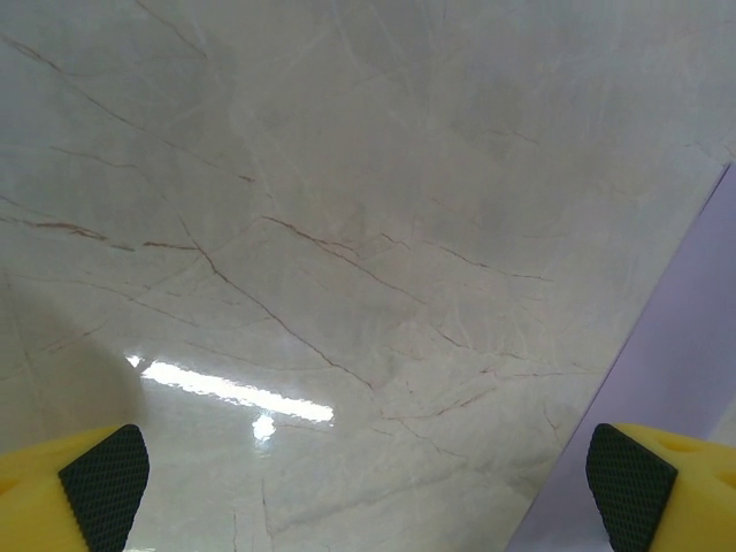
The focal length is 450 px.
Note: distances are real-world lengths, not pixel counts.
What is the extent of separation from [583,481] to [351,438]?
0.12 metres

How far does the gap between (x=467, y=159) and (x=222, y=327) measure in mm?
70

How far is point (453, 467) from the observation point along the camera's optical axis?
0.489 ft

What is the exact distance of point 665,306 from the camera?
16.6cm

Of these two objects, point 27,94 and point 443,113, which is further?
point 443,113

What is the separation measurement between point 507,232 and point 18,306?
11.2 centimetres

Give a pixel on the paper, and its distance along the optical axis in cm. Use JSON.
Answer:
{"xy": [679, 381], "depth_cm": 19.0}

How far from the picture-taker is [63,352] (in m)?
0.09

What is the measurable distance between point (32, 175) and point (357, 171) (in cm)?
6.0

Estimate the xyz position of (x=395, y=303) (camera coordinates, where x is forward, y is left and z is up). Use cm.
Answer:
(11.6, -0.9, -0.7)

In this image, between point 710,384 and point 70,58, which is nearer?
point 70,58

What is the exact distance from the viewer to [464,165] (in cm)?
11.0

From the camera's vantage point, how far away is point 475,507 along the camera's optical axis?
16.2 cm

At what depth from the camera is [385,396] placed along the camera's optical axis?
126 mm

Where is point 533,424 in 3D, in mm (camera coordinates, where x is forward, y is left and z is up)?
(158, -60, -52)

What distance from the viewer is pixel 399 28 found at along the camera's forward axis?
0.09 meters

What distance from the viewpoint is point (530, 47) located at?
106 mm

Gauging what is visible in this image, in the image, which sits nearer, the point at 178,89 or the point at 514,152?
the point at 178,89
